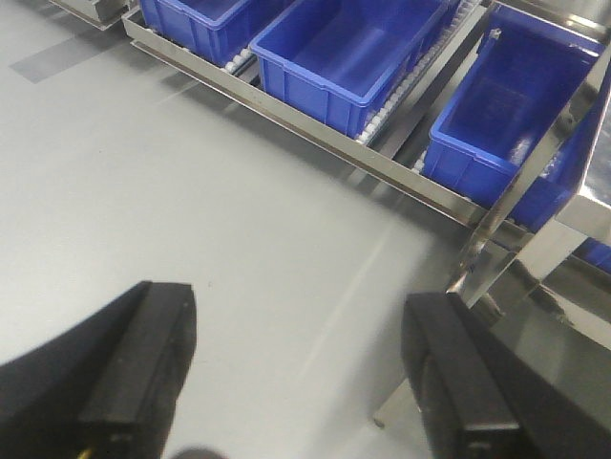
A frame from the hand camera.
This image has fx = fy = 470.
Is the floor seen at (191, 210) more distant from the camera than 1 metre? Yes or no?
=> yes
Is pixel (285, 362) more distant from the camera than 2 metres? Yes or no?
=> no
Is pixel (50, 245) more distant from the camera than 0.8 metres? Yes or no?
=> yes
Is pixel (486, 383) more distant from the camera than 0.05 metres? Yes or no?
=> yes
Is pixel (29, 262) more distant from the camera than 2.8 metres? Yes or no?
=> no
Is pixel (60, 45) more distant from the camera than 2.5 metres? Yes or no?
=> no
